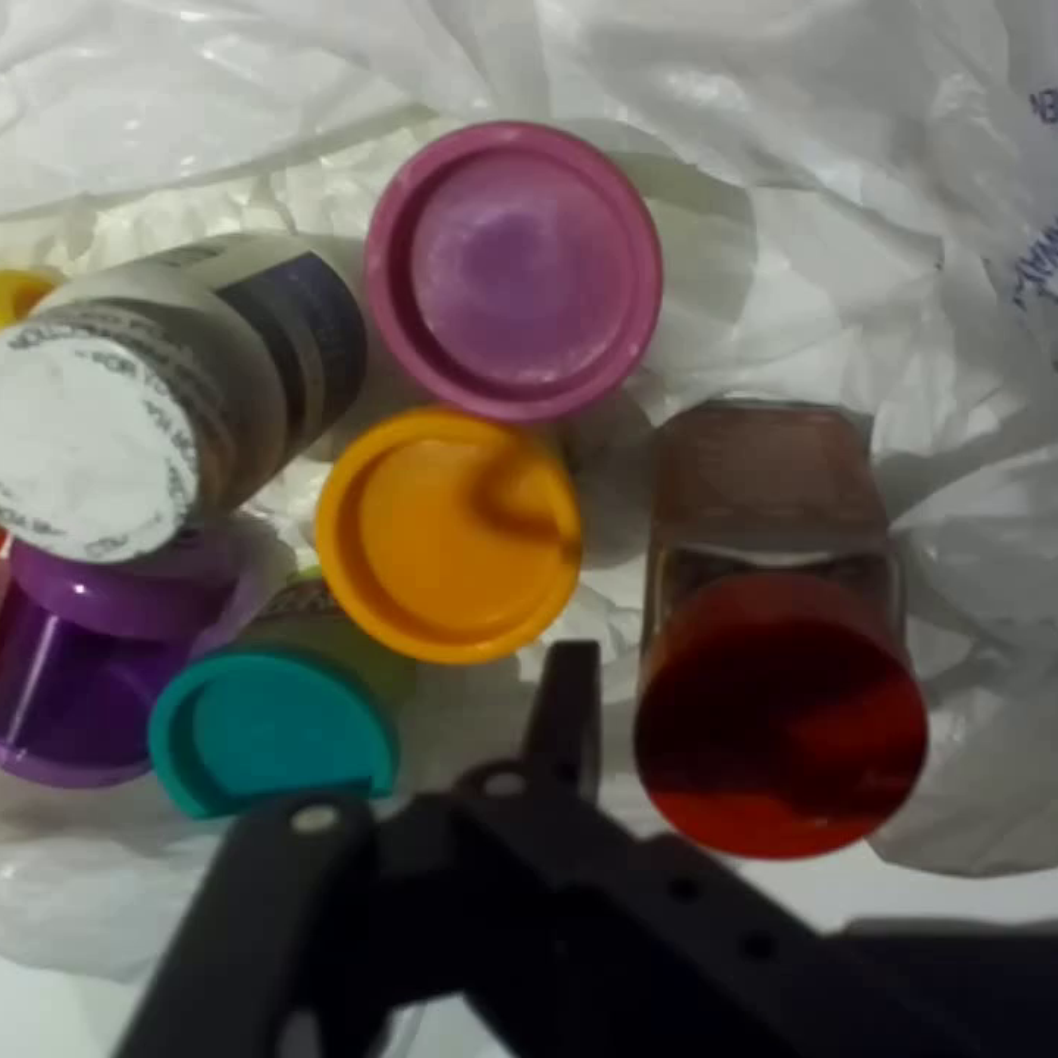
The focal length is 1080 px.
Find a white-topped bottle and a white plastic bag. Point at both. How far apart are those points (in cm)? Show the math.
White-topped bottle: pixel (141, 401), depth ≈ 16.2 cm
White plastic bag: pixel (860, 141), depth ≈ 18.4 cm
Difference in the image plane ≈ 12.1 cm
Depth difference = 18.4 - 16.2 = 2.2 cm
Total distance = √(difference in the image plane² + depth difference²) = √(12.1² + 2.2²) = 12.3 cm
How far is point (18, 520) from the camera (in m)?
0.17
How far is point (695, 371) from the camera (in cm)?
23.6
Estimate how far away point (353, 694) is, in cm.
21.6
